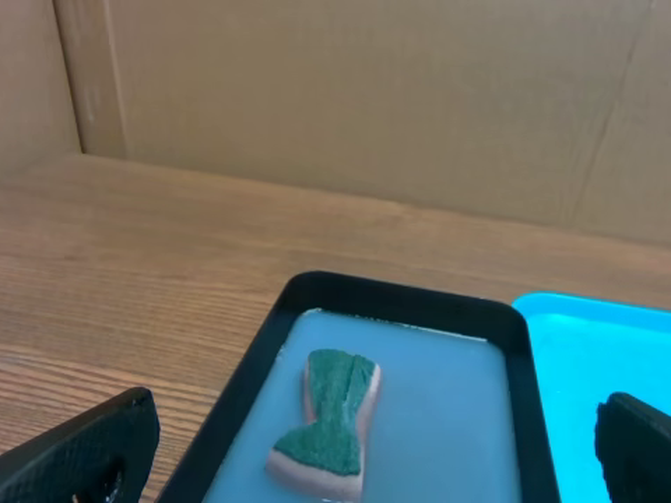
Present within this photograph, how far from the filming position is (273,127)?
63.7 cm

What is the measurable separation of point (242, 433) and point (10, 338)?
0.202 m

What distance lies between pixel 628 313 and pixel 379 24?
42.0 cm

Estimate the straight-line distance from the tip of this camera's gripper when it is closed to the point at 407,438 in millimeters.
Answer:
209

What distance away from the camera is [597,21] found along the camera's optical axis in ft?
1.547

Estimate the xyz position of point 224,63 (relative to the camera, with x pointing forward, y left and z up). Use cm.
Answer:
(61.6, 14.5, 24.9)

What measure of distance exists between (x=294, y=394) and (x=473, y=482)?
0.414 ft

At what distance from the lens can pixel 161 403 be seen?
0.307 metres

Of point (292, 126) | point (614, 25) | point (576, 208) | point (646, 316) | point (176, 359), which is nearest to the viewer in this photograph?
point (176, 359)

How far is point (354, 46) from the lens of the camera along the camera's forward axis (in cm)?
55.8

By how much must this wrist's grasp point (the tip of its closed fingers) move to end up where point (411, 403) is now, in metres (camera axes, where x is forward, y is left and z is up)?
(0.213, -0.044, -0.070)

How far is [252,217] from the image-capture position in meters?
0.552

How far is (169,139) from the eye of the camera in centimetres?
69.4

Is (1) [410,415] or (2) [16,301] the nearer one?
(1) [410,415]

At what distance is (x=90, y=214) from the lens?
0.536 metres

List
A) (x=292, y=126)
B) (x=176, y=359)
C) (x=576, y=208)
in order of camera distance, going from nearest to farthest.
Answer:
(x=176, y=359)
(x=576, y=208)
(x=292, y=126)

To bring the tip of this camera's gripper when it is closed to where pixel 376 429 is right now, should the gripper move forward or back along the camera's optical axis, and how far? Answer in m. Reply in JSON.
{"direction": "forward", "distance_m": 0.193}

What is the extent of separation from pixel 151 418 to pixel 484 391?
10.64 inches

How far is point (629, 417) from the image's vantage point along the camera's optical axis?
8.0 centimetres

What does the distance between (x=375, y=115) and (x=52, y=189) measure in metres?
0.411

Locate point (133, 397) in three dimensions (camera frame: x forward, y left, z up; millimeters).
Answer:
(91, 39, -28)

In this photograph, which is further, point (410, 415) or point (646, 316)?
point (646, 316)

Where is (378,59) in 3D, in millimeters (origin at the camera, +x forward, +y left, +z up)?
(556, -53, 237)

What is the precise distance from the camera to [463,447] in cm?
27.6

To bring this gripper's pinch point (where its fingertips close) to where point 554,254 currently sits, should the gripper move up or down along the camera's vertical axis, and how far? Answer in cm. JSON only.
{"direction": "up", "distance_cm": 3.0}

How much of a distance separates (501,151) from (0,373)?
21.22 inches
